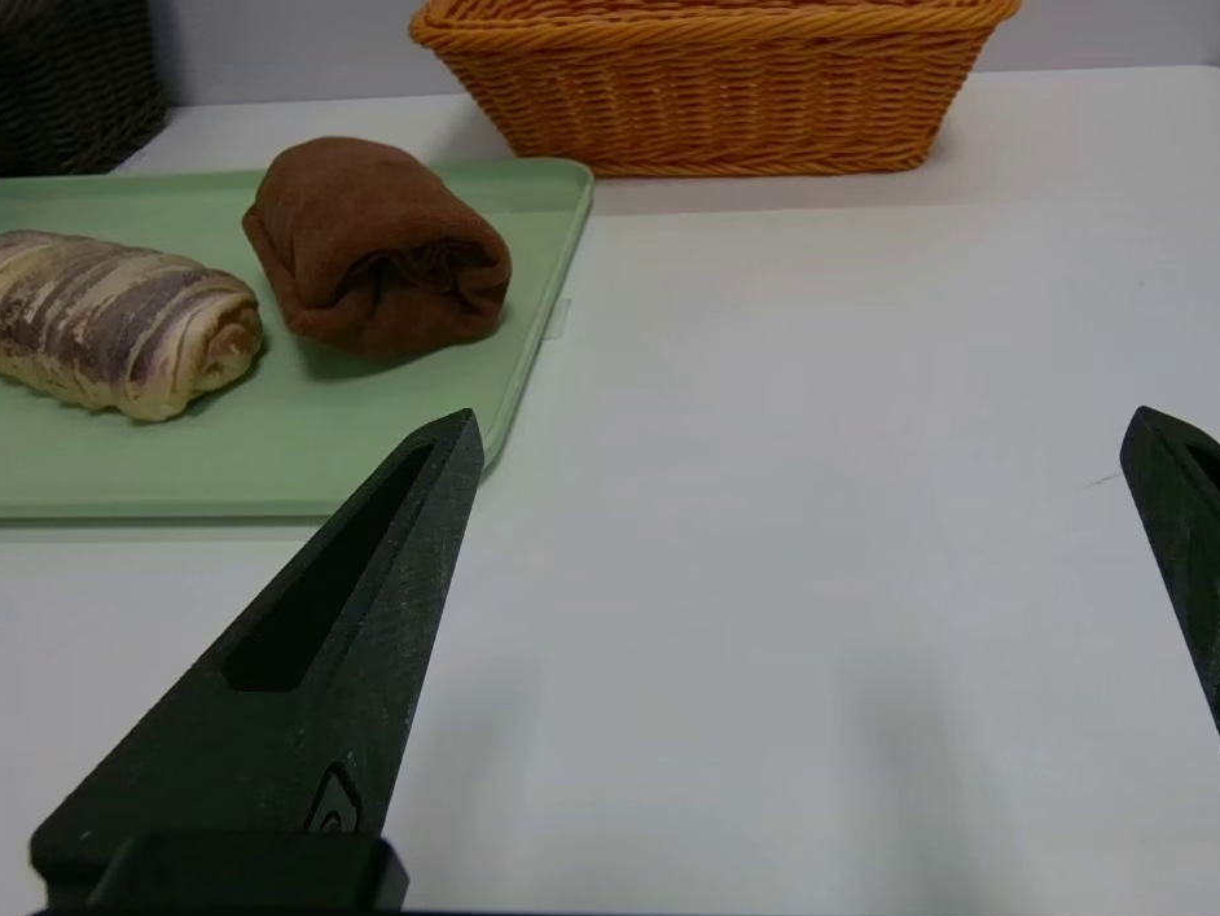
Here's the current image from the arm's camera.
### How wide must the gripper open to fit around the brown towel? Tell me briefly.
Probably around 11.3 cm.

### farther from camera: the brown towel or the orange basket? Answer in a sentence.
The orange basket is further away.

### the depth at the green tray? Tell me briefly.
Roughly 30.3 cm.

